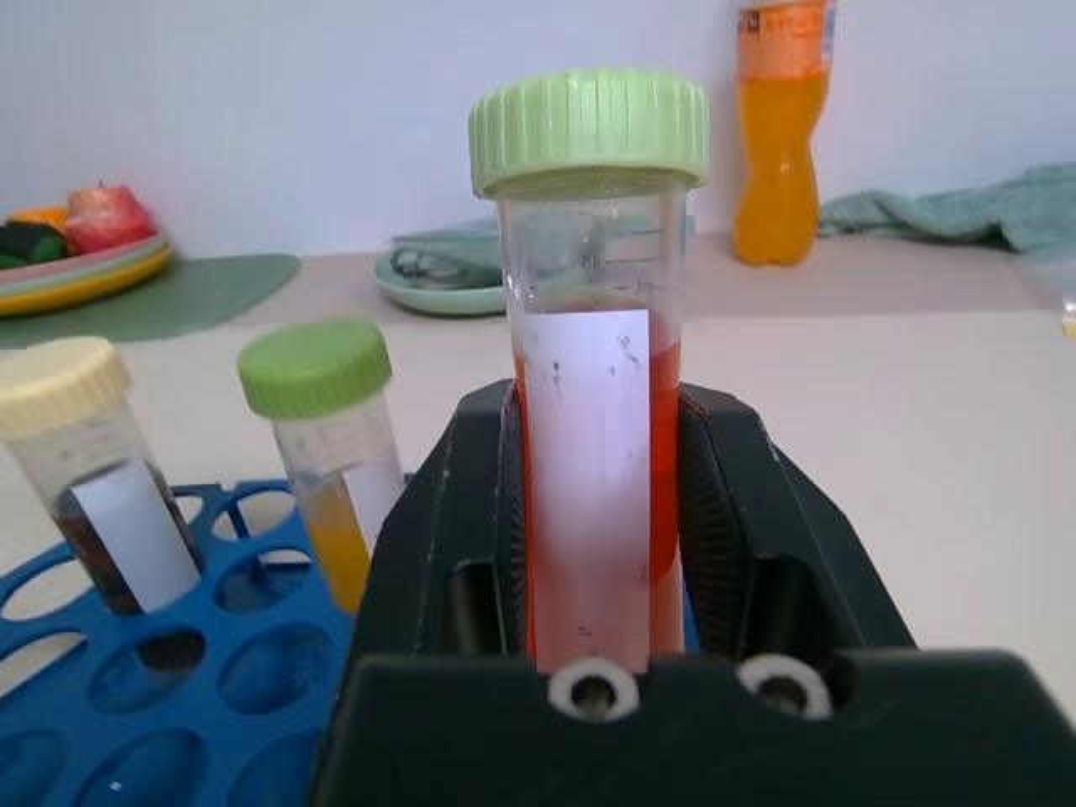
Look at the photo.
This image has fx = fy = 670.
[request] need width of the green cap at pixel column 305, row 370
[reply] Approximately 0.034 m.
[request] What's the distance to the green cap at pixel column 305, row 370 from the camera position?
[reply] Approximately 0.149 m.
